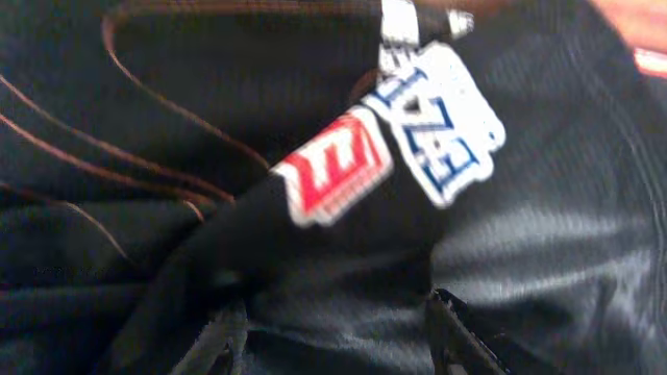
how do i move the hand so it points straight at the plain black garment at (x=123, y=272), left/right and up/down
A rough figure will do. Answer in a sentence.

In the plane perpendicular to the gripper's axis, the tool must move to align with the plain black garment at (x=123, y=272) by 54 millimetres to the left and 14 millimetres up.

